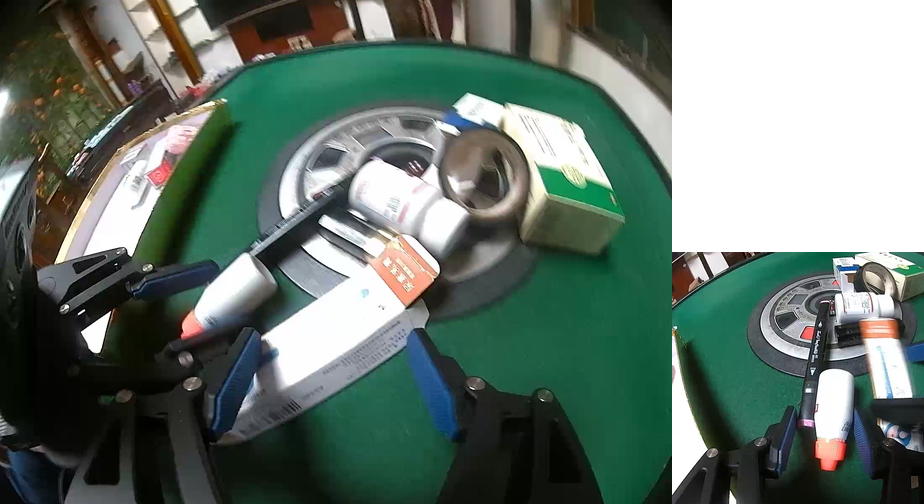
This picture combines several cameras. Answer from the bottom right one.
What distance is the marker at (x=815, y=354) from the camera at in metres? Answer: Approximately 0.144 metres.
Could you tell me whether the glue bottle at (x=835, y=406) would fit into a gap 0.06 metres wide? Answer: Yes.
